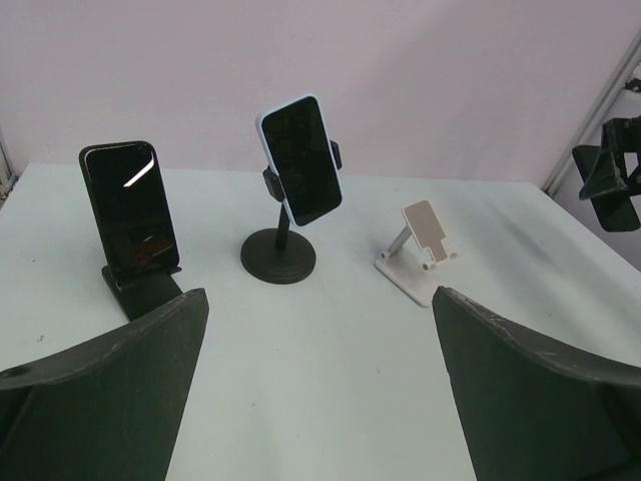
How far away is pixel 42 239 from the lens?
20.77 inches

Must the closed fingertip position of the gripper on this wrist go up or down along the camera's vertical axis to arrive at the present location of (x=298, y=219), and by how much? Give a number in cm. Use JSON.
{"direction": "up", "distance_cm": 4.6}

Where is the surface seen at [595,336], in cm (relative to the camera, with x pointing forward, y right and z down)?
(59.1, 41.5, 14.1)

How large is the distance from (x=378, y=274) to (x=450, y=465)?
0.924 ft

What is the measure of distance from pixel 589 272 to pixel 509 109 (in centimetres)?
37.3

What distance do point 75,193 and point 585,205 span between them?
1.084 metres

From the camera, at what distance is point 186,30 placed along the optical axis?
1.933 feet

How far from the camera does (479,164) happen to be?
36.11 inches

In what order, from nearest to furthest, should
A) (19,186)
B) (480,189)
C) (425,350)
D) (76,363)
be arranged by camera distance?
(76,363) < (425,350) < (19,186) < (480,189)

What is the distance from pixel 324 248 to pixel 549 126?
64.8cm

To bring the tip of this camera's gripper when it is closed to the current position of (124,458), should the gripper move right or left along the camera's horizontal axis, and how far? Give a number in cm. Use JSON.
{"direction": "left", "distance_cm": 4.5}

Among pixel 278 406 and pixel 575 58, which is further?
pixel 575 58

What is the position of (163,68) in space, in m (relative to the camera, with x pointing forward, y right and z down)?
(0.614, -0.253, -0.277)

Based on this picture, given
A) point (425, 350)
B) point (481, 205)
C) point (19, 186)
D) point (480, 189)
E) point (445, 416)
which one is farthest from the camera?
point (480, 189)

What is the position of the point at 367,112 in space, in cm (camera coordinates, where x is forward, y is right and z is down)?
(75.6, 8.4, -25.3)

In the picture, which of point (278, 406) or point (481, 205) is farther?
point (481, 205)

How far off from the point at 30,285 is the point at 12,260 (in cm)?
5.5

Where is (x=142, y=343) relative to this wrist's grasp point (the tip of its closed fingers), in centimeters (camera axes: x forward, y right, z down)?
(-4.9, -4.5, 0.8)

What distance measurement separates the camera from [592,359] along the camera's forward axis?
0.080 m

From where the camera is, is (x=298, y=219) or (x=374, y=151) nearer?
(x=298, y=219)

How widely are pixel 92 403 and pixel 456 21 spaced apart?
2.604ft

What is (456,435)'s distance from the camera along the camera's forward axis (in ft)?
1.389

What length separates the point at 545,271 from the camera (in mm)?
701

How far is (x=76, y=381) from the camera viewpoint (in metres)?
0.075

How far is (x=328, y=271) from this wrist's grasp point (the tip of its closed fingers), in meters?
0.442

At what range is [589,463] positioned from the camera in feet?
0.209

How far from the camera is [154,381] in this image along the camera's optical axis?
0.352ft
